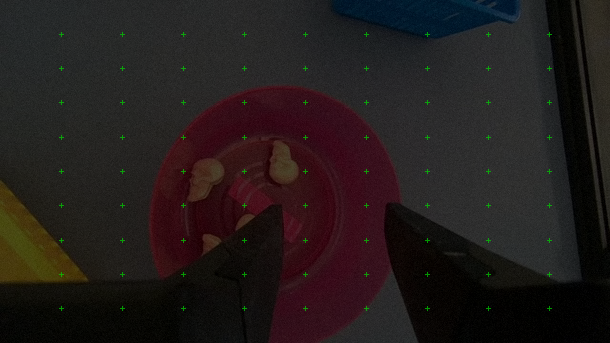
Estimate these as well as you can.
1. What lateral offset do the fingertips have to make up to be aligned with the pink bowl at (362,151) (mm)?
right 20 mm
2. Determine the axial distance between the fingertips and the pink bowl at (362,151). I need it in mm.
about 65 mm
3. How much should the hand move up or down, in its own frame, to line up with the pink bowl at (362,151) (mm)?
up 7 mm
